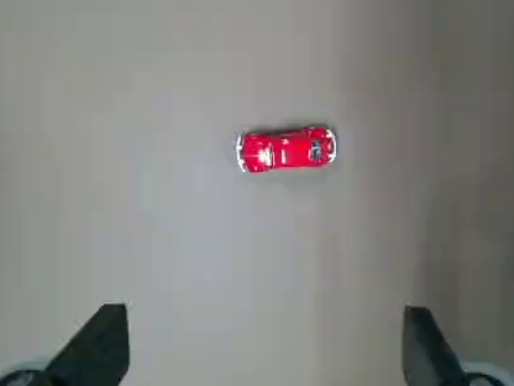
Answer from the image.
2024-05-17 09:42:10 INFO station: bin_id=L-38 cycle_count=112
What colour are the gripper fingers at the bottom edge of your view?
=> Black
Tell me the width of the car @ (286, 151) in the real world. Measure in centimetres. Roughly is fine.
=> around 5 centimeters
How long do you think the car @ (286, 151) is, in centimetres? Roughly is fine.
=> around 12 centimeters
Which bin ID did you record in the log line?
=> L-38
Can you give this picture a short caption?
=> Red toy car on a plain grey surface
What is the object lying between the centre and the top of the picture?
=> It is a small toy car.
